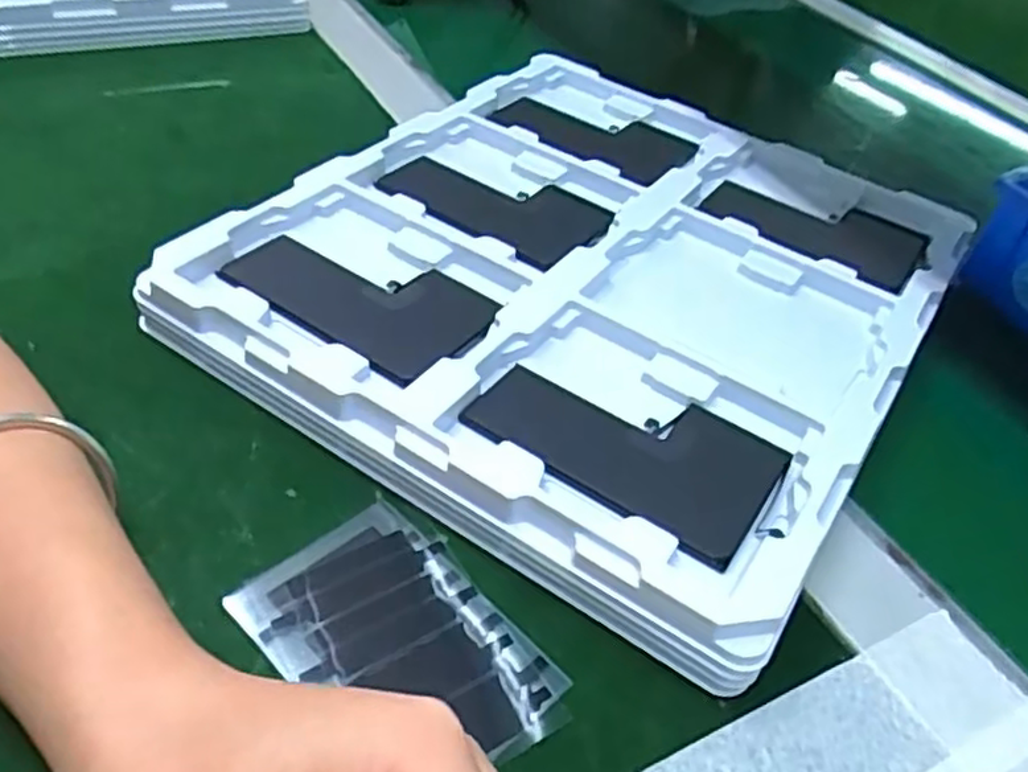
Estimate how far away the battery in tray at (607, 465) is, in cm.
31.2
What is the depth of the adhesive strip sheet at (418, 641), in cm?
26.6
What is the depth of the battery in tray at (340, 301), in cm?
35.4
